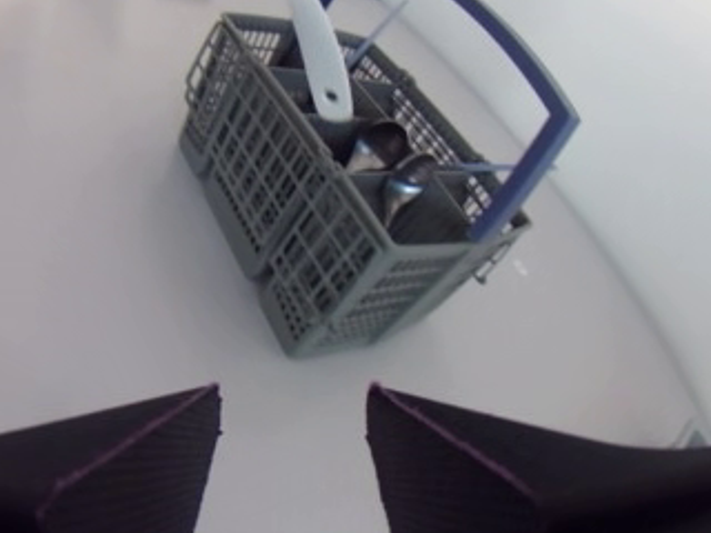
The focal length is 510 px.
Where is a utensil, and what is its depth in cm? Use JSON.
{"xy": [412, 176], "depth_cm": 28.7}
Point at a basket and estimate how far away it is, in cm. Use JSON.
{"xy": [356, 276], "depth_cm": 25.0}
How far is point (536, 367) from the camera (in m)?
0.42
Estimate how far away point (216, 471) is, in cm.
24.8
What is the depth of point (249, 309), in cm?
32.6
